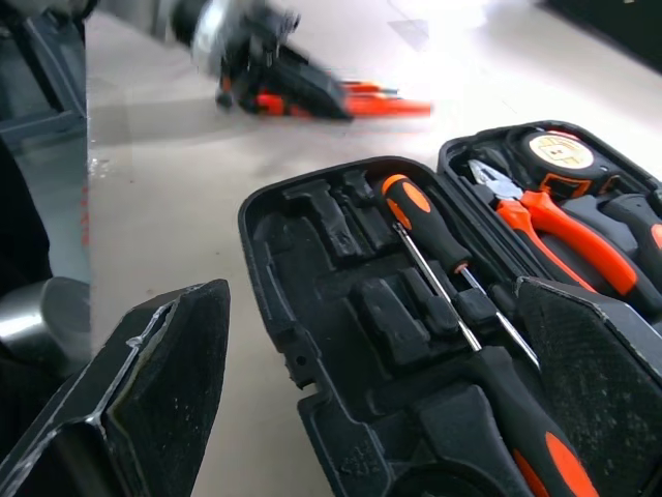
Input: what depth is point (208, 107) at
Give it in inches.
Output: 14.1 in
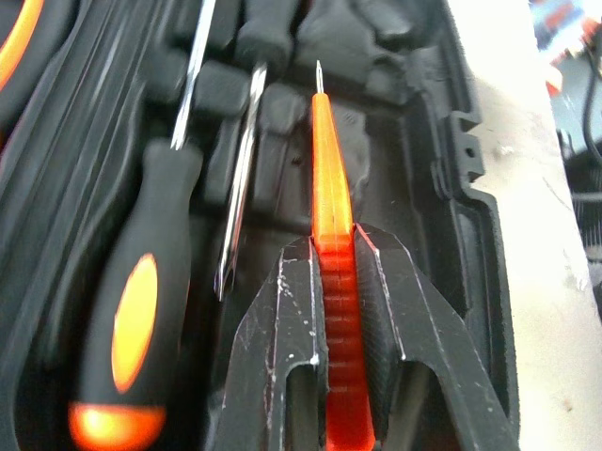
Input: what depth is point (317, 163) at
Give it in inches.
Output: 4.2 in
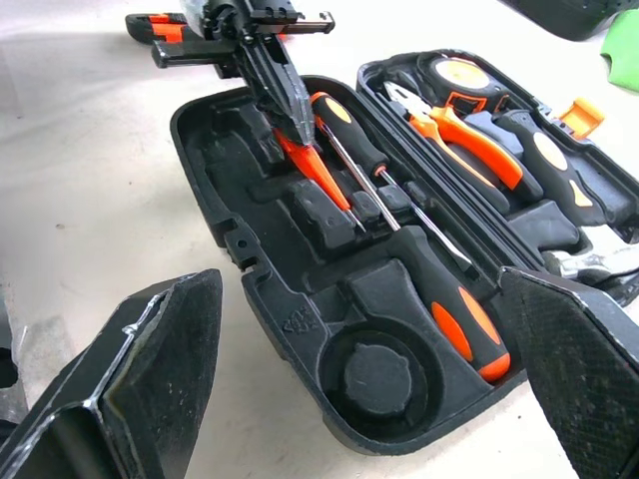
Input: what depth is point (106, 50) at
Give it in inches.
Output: 12.6 in
